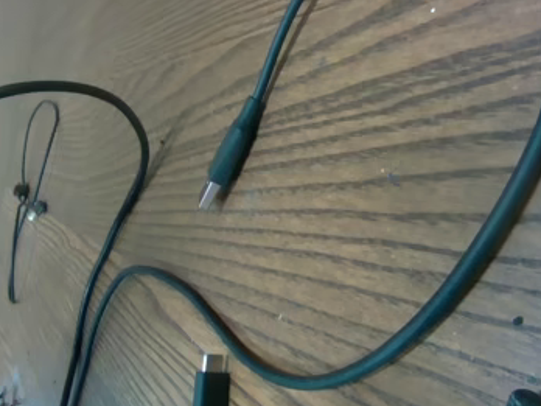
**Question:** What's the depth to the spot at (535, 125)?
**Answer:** roughly 4.3 inches

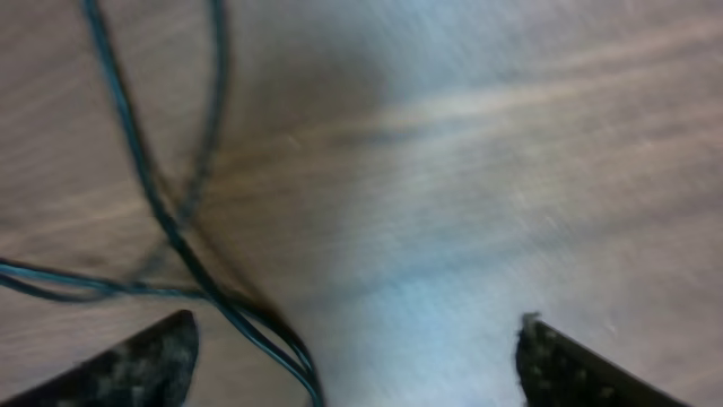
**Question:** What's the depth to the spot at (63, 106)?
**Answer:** roughly 5.6 inches

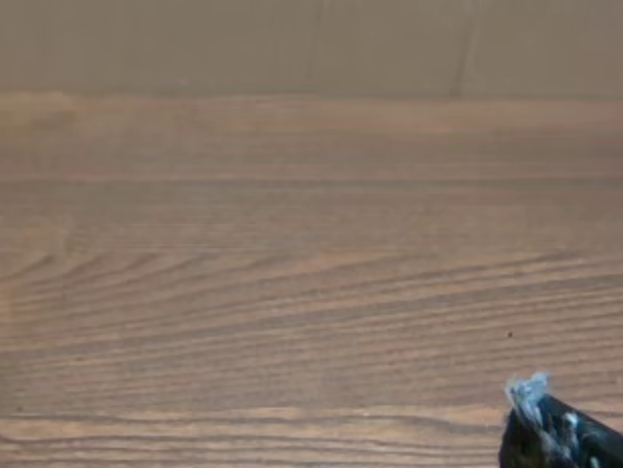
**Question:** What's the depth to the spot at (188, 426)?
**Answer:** roughly 11.6 inches

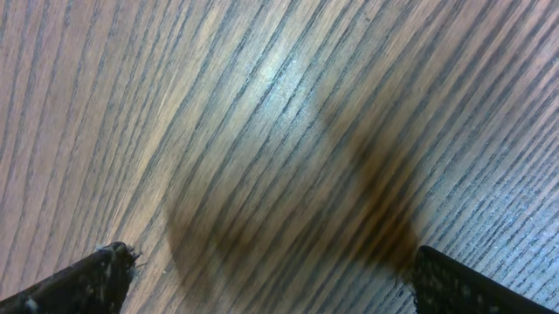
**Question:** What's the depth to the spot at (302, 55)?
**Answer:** roughly 3.9 inches

